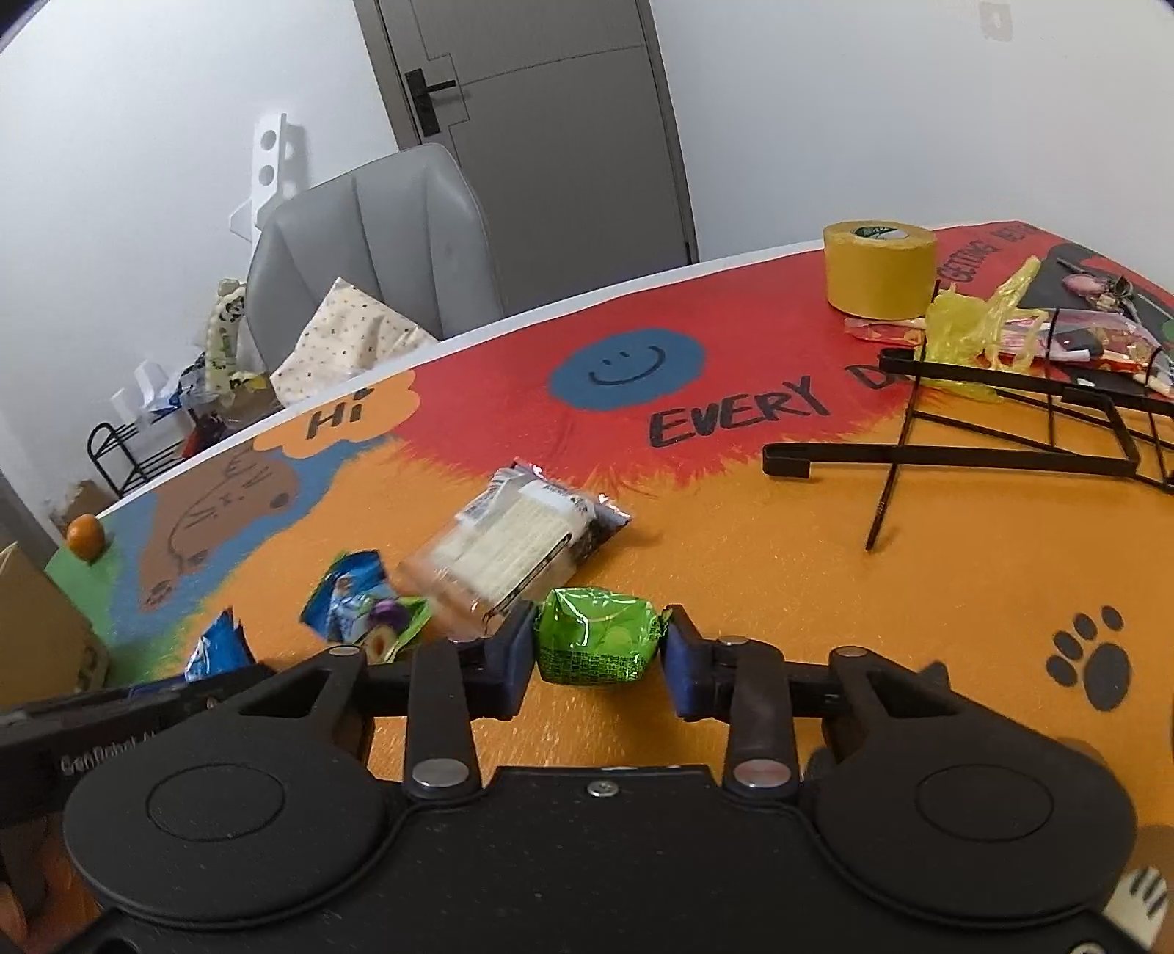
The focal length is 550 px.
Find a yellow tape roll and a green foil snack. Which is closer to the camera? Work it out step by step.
Yellow tape roll: pixel (882, 266), depth ≈ 29.2 cm
Green foil snack: pixel (596, 637), depth ≈ 12.8 cm
Comparison: 12.8 < 29.2
Closer: green foil snack
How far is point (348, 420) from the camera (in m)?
0.372
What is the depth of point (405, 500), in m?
0.282
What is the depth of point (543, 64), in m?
1.342
